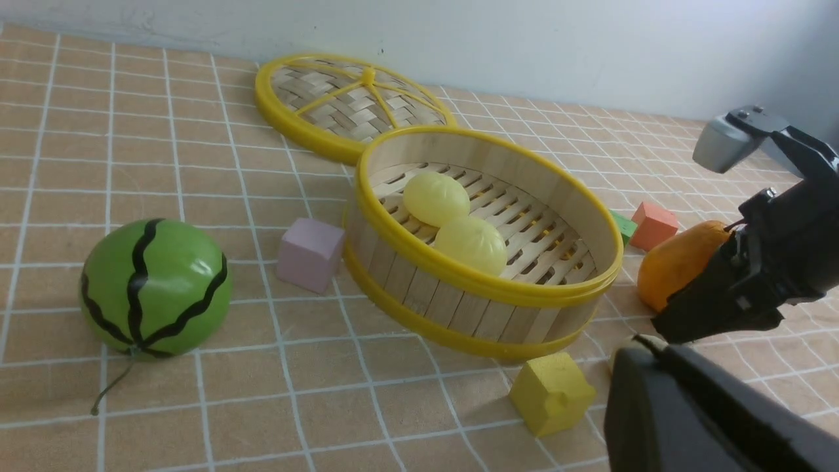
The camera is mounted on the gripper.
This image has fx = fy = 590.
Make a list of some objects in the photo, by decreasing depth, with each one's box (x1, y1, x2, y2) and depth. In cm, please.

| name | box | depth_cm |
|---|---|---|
| bamboo steamer lid | [256, 54, 456, 165] | 59.1 |
| red block | [629, 202, 678, 251] | 58.3 |
| green block | [610, 210, 638, 246] | 55.8 |
| bamboo steamer basket | [344, 127, 623, 360] | 50.3 |
| beige round toy | [403, 172, 470, 227] | 45.5 |
| beige round toy | [435, 216, 507, 277] | 41.5 |
| pink block | [276, 218, 345, 294] | 39.6 |
| yellow block | [509, 353, 596, 437] | 35.8 |
| green toy watermelon | [79, 219, 231, 359] | 29.3 |

